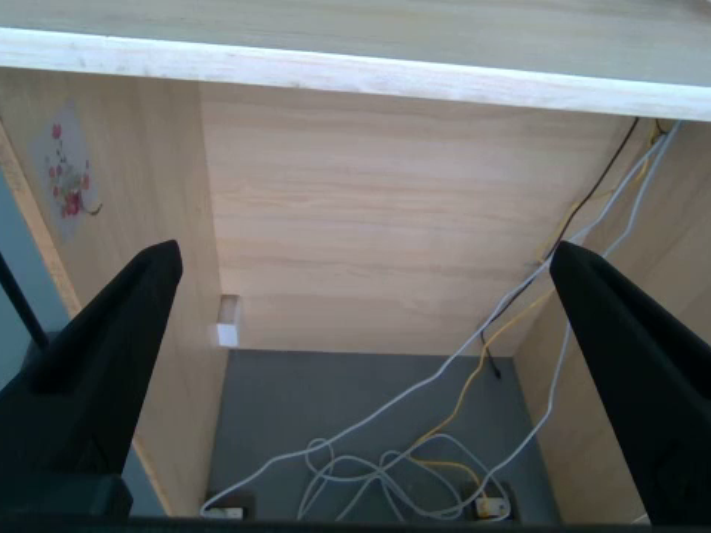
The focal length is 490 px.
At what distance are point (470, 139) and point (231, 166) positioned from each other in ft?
1.31

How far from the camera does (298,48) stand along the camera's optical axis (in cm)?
23.9

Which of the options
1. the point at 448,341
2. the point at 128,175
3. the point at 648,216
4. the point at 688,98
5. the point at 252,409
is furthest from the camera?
the point at 448,341

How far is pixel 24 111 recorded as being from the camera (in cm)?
29.0

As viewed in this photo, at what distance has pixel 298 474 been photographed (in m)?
1.03

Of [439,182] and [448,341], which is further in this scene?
[448,341]

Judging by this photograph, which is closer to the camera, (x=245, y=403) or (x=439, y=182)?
(x=439, y=182)

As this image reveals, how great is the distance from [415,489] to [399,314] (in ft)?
1.24

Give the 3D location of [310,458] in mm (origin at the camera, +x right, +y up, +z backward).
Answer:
(-99, -421, -1051)

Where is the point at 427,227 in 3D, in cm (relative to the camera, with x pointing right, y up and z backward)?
(13.9, 7.3, -95.5)

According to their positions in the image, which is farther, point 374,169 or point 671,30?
point 374,169

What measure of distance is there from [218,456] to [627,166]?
38.26 inches

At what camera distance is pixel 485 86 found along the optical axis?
9.99 inches

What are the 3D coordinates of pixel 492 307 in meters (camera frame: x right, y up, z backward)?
(0.316, -0.097, -1.140)

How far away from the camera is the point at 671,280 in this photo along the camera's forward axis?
78.9 cm

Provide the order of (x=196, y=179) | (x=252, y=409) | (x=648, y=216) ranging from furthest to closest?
(x=252, y=409)
(x=648, y=216)
(x=196, y=179)

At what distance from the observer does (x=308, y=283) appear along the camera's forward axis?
41.19 inches

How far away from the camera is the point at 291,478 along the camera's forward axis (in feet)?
3.35

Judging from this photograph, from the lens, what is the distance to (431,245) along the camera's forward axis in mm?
989

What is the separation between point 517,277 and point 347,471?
0.56 m

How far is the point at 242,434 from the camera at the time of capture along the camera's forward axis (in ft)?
3.48

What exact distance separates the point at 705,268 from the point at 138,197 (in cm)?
77.5

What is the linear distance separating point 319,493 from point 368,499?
4.07 inches
